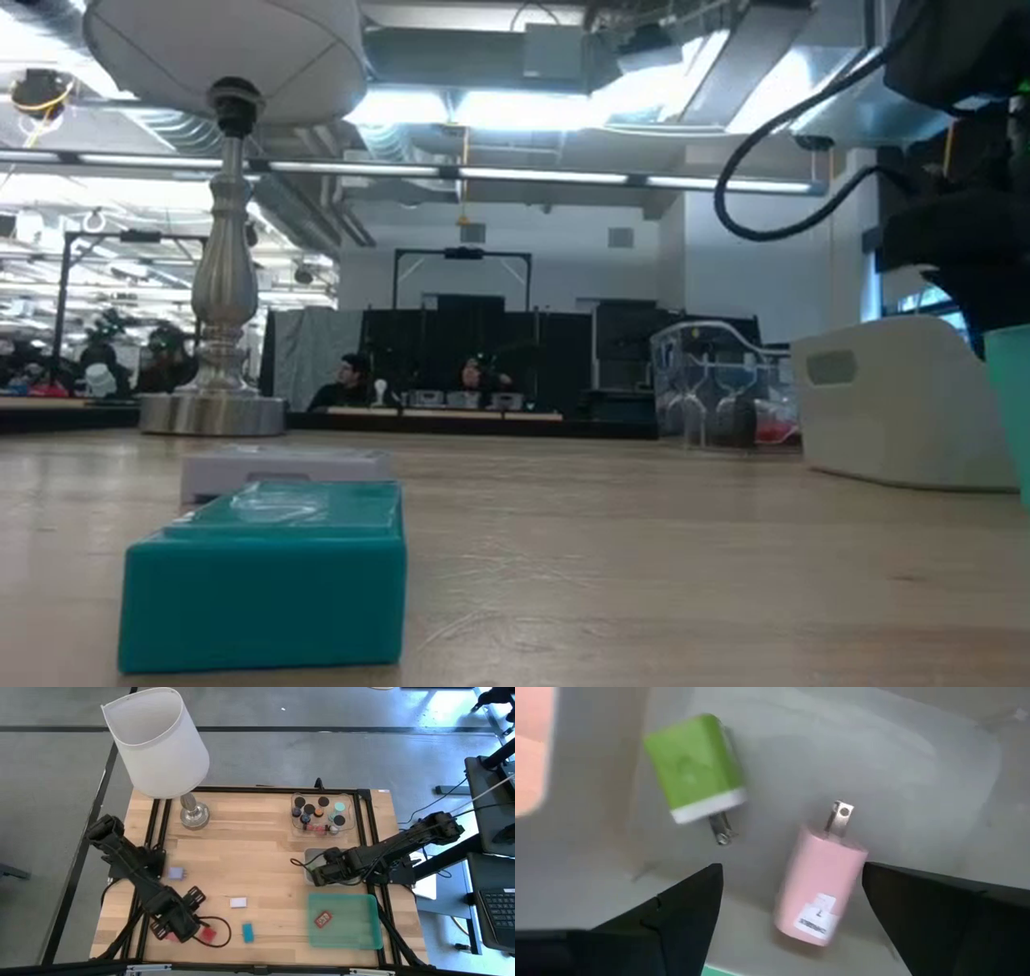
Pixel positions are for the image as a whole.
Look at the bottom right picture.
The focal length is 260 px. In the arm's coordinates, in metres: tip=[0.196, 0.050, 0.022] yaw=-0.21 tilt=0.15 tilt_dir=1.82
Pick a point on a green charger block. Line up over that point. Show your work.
Green charger block: at (693, 770)
Where the gripper would land: (795, 851)
Gap right in the image: about -0.042 m
Gap up in the image: about 0.042 m
Image right, in the arm's axes = (cos(yaw), sin(yaw)) = (cos(-0.21), sin(-0.21)) = (0.978, -0.208)
Image up, in the arm's axes = (-sin(yaw), cos(yaw)) = (0.208, 0.978)
Move = gap right * image right + gap up * image up = -0.042 * (0.978, -0.208) + 0.042 * (0.208, 0.978) = (-0.032, 0.050) m
Target = tip + move = (0.196, 0.050) + (-0.032, 0.050) = (0.164, 0.100) m
Distance to move = sqrt((-0.032)^2 + 0.050^2) = 0.059 m
Lined up to begin with (within 0.02 m)? 0.059 >= 0.02, so no
